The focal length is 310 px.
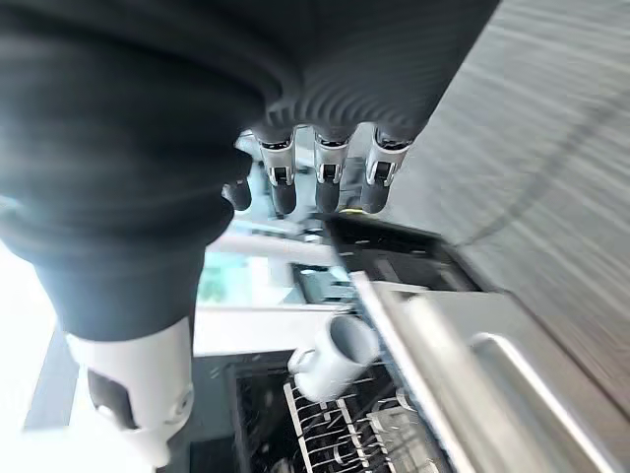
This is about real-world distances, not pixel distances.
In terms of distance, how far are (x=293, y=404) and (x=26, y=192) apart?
19.13 inches

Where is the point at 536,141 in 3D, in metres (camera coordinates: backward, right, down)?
(-0.705, 0.545, -0.256)

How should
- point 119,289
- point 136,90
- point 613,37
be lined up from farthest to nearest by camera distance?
point 613,37 → point 119,289 → point 136,90

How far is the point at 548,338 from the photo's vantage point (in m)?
0.237

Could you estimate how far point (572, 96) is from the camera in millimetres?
651

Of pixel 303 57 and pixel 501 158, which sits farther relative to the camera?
pixel 501 158

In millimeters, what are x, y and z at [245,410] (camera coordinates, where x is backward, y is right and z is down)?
(-432, -74, 219)

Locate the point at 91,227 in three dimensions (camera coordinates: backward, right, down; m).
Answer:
(-0.059, -0.039, -0.005)

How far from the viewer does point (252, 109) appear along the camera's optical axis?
0.063 meters

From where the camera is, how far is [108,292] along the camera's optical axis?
7.2cm

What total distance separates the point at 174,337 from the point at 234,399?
37.7cm

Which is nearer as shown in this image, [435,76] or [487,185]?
[435,76]

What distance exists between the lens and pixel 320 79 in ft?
0.237

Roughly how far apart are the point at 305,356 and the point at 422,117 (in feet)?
1.072

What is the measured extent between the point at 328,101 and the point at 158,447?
156 mm

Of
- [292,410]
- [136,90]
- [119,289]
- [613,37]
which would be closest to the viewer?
[136,90]

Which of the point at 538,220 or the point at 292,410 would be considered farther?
the point at 538,220

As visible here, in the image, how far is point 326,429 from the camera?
469mm

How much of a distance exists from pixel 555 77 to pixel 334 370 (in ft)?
2.701

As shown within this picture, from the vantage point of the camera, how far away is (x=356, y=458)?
458 mm

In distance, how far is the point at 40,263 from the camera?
0.205 feet

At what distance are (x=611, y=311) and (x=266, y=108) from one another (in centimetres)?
77.5

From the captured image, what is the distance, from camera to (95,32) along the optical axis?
42 millimetres
